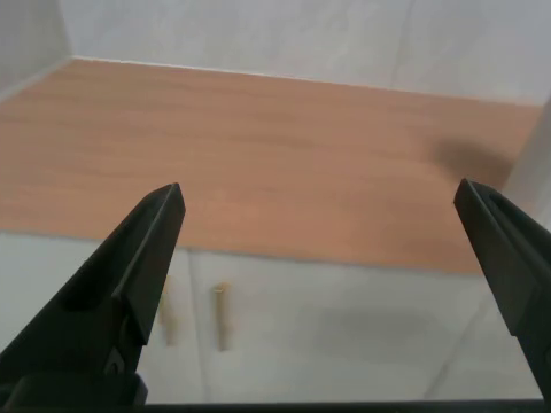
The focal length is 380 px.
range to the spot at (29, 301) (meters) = 0.551
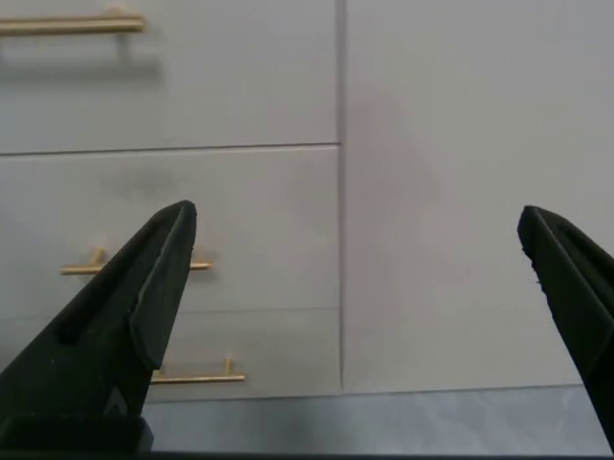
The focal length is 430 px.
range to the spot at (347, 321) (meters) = 0.520
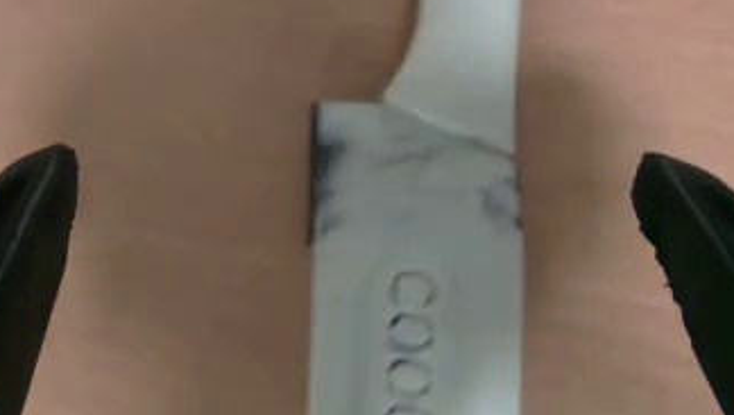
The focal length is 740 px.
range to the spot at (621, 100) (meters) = 0.167
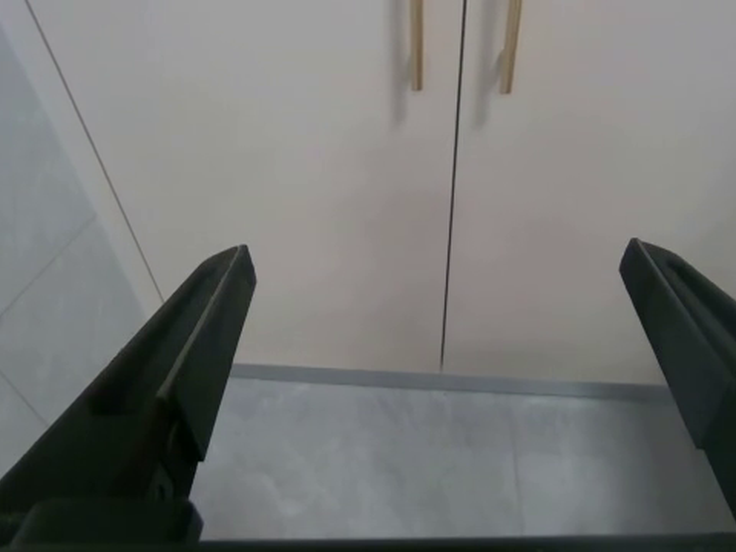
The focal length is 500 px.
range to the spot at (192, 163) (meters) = 0.555
